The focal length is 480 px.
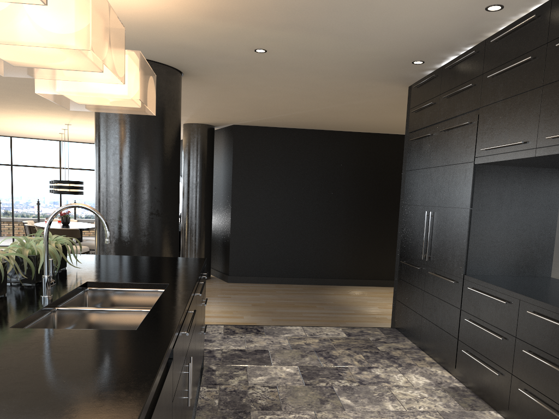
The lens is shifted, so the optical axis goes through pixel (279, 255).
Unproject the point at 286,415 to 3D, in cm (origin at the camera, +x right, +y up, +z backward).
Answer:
(4, -98, -295)

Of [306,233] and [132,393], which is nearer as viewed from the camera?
[132,393]

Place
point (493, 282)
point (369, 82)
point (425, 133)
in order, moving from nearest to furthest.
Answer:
point (493, 282), point (425, 133), point (369, 82)

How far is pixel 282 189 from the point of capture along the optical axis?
8.41m

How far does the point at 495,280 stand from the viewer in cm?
339

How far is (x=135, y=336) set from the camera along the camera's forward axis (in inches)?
63.2

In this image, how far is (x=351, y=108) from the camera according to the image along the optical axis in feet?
20.6

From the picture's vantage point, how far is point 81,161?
12689mm

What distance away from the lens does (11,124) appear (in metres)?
9.48

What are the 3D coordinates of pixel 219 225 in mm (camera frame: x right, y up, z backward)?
(-1100, 553, -8868)

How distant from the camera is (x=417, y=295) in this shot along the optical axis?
14.7ft

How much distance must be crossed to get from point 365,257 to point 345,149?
195 centimetres

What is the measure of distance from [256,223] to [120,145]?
166 inches

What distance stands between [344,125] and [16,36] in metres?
6.55

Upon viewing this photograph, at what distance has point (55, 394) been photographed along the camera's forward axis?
1132 millimetres

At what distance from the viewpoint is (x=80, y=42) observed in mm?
1716

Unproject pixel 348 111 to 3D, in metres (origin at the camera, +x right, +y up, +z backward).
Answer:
(0.93, 1.95, -6.53)

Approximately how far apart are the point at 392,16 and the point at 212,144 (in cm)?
571

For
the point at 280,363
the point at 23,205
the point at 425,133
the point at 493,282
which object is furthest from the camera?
the point at 23,205

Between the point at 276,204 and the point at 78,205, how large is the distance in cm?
648

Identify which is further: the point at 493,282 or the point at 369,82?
the point at 369,82

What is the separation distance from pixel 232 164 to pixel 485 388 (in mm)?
6012

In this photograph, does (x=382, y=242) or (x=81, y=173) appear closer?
(x=382, y=242)
